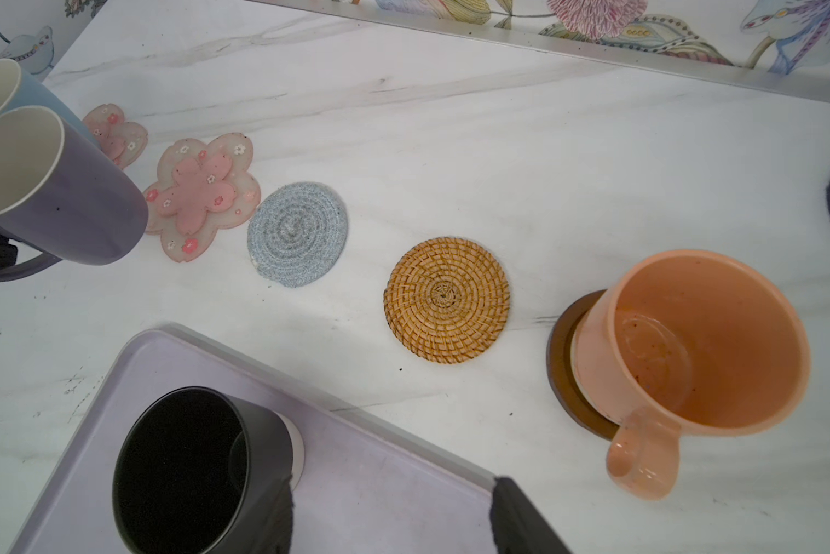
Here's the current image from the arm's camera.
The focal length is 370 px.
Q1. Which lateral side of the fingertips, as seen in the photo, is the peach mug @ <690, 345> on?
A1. right

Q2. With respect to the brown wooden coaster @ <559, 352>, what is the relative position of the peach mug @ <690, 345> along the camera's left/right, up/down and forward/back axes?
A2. right 76 mm, up 8 mm and back 32 mm

